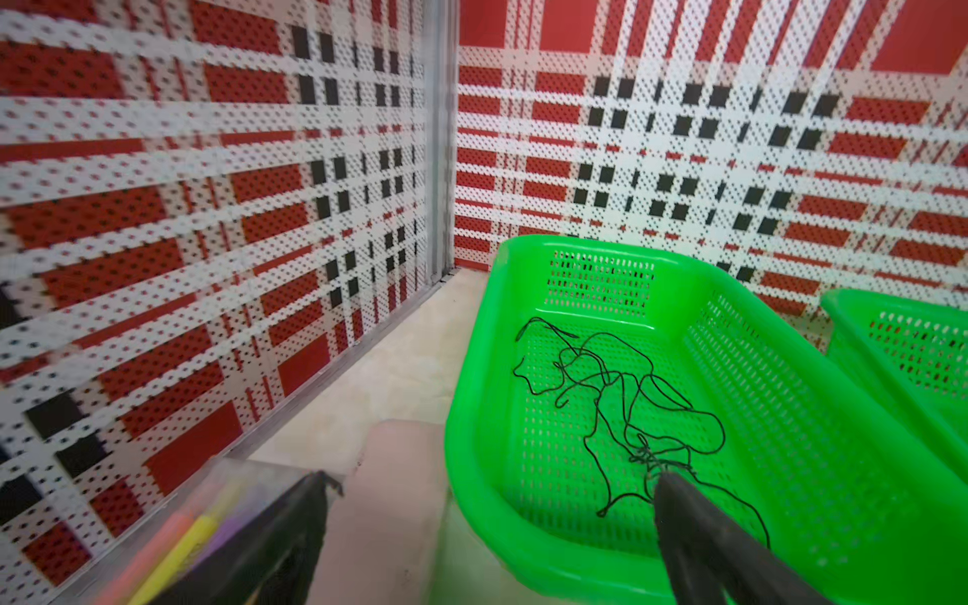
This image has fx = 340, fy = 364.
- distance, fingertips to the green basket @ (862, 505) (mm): 249
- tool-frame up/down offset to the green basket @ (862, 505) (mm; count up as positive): -102
